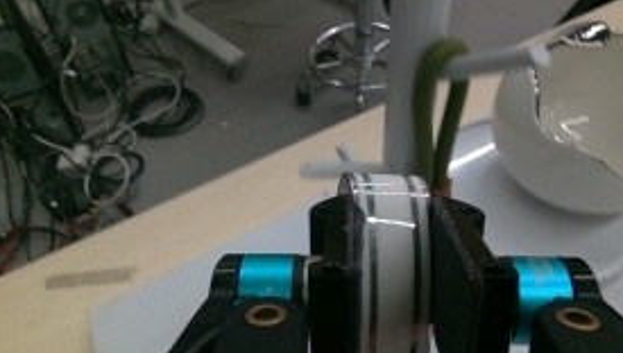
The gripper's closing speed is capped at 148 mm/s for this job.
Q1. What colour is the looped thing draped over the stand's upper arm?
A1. Green

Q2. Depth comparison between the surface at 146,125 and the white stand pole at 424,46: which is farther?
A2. The surface at 146,125.

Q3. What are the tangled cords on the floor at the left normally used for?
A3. Carrying power or data

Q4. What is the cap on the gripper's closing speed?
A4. 148 mm/s

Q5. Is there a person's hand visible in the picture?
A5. No

